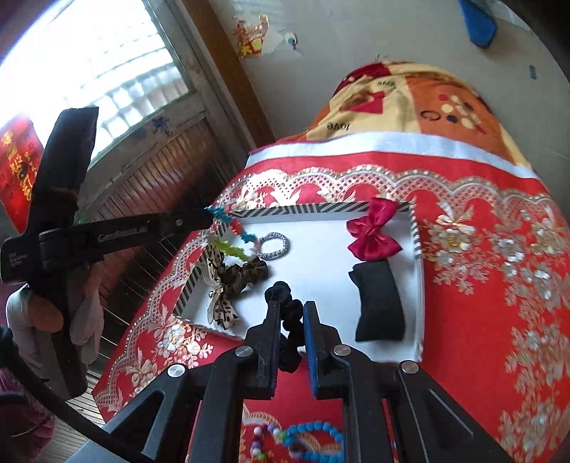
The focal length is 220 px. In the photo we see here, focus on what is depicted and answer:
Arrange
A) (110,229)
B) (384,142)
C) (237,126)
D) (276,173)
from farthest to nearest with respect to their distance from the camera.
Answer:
(237,126)
(276,173)
(384,142)
(110,229)

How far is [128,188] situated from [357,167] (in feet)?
1.758

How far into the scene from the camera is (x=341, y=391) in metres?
0.065

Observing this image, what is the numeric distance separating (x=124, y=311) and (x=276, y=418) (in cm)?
49.9

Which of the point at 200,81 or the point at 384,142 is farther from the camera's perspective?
the point at 200,81

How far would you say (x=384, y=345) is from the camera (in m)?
0.206

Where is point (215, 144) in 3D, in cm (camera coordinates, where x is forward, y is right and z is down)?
(65.0, -24.0, -36.3)

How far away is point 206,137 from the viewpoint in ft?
1.994

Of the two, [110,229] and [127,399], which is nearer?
[110,229]

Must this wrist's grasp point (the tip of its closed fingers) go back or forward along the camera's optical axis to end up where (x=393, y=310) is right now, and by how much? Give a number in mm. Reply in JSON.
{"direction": "forward", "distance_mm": 69}

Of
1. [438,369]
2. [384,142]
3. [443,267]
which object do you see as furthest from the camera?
[384,142]

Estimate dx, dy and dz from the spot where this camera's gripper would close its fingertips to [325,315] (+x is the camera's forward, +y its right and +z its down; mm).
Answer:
(128, 45, 40)

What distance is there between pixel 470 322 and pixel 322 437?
8.16 inches

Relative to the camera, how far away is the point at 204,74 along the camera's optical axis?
0.524 metres

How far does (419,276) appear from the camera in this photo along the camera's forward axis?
21.8cm

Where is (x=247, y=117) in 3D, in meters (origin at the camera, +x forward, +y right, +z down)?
(0.699, -0.147, -0.504)

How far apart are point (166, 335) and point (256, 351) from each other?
0.325 meters

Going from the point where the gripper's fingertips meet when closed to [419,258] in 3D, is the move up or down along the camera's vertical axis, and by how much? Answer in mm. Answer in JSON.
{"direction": "up", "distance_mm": 30}

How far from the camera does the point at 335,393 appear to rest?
2.56 inches

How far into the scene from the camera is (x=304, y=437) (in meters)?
0.168

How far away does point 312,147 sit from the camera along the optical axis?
0.446 meters

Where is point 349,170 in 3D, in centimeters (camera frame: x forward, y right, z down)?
(38.1, 11.7, -15.3)

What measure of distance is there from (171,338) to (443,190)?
0.523 metres

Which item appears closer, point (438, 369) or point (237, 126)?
point (438, 369)

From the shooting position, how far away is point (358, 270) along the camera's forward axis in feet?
0.844

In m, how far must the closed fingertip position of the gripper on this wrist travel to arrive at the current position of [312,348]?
0.048

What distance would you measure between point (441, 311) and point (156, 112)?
2.454ft
